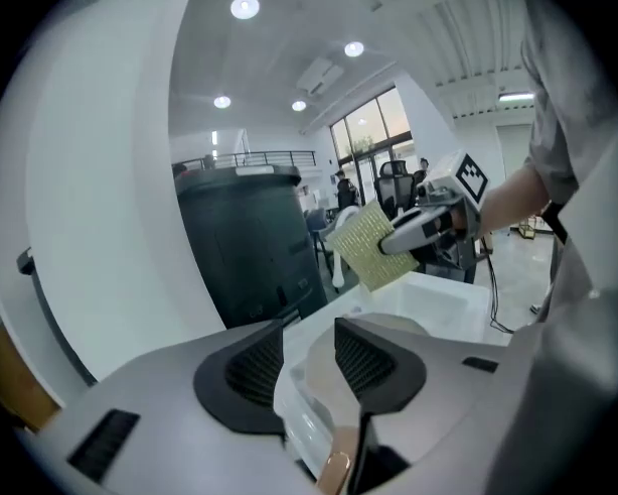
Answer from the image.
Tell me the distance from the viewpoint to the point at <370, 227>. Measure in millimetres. 199 millimetres
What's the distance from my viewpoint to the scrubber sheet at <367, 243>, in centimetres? 20.5 centimetres
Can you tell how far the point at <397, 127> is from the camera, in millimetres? 3848 millimetres
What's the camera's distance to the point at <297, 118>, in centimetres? 531.1 centimetres
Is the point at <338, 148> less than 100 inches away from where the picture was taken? no
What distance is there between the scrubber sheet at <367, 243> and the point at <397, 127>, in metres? 6.088 metres
